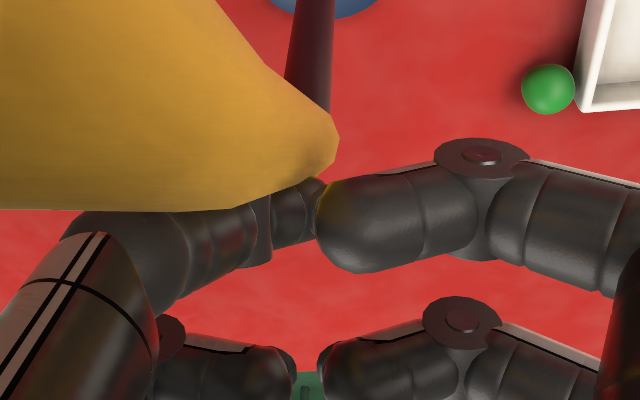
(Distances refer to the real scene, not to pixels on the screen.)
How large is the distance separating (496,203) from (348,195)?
2.3 cm

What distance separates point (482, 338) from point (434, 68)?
0.258 m

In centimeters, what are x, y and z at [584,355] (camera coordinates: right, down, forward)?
(4.9, 2.9, 10.5)

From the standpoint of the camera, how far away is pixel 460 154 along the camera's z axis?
0.095m

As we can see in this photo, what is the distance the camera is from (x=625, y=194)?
0.081 meters

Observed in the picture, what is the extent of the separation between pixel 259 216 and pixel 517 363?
56mm

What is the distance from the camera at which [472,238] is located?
92 mm

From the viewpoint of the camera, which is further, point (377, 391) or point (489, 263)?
point (489, 263)

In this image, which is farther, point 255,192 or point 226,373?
point 226,373

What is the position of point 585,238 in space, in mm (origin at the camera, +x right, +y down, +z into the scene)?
(38, 6, 80)

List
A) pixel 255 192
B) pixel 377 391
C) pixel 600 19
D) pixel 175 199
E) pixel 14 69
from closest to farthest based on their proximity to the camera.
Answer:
pixel 14 69, pixel 175 199, pixel 255 192, pixel 377 391, pixel 600 19

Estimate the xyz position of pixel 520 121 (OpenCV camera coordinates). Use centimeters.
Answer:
(13.1, -5.1, 36.4)

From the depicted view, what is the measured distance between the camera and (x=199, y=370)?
0.105 meters

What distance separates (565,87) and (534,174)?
0.261 meters

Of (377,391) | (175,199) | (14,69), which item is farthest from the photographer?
(377,391)

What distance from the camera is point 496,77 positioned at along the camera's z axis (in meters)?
0.343

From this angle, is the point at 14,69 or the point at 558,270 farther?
the point at 558,270

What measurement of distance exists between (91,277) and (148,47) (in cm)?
4.5

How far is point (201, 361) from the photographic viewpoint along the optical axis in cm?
10.6

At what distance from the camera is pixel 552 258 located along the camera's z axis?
3.31 inches

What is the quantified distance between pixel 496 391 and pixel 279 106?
0.072m

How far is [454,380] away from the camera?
4.25 inches

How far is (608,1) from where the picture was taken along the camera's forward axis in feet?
0.927
